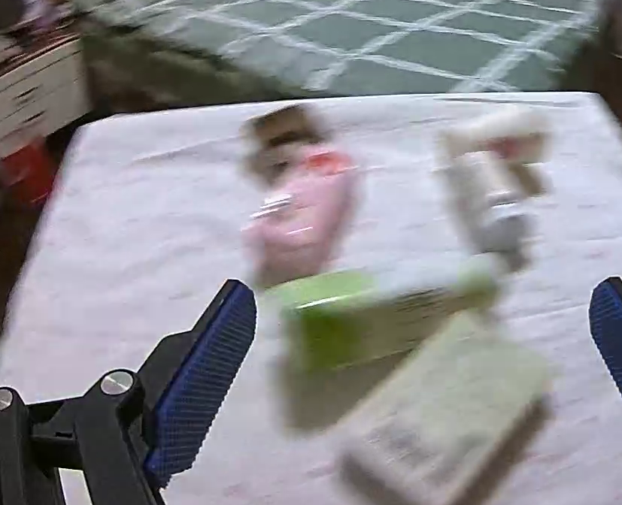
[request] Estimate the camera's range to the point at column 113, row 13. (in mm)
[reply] 1569 millimeters
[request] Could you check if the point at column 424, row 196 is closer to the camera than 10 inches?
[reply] no
